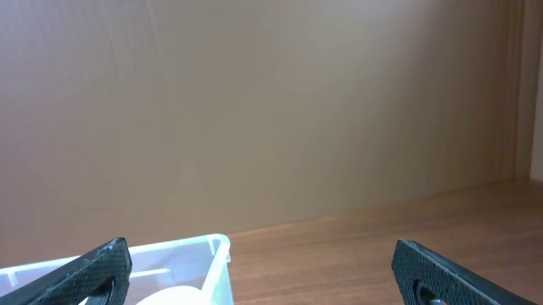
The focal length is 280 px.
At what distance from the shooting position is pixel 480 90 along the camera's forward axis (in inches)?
22.89

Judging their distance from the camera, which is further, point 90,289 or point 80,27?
point 80,27

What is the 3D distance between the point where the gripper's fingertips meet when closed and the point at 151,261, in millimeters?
361

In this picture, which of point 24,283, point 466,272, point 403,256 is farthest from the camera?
point 24,283

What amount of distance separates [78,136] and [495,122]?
91.2 centimetres

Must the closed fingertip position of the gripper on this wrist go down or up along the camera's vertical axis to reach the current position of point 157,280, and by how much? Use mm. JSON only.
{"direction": "down", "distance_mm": 152}

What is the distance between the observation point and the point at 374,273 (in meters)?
0.433

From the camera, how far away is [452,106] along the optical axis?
1.933 ft

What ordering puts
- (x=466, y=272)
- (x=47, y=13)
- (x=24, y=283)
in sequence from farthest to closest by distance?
(x=47, y=13), (x=24, y=283), (x=466, y=272)

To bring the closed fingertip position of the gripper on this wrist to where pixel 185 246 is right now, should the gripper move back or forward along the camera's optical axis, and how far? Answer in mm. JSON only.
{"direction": "forward", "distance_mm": 287}

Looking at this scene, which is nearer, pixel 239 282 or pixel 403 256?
pixel 403 256

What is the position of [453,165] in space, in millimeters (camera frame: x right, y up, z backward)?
(421, -32, -623)

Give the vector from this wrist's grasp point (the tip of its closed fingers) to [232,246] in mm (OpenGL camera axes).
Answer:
(-79, -173, -509)

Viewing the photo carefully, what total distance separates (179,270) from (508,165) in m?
0.728

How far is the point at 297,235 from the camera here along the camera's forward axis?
1.942ft

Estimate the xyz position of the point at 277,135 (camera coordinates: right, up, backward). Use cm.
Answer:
(1.7, 3.6, -60.0)

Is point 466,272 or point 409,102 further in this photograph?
point 409,102

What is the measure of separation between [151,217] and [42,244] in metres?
0.281

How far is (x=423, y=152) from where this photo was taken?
24.19 inches

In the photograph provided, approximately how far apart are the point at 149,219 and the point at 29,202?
0.279 meters

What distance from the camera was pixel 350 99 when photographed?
0.582 m

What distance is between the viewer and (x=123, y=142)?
0.599 metres

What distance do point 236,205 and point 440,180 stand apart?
477mm

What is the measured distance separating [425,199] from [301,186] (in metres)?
0.284

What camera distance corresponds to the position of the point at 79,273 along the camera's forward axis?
2.69 inches

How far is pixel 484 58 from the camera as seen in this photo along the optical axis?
0.563 metres

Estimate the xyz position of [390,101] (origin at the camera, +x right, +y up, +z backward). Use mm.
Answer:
(260, 107, -585)
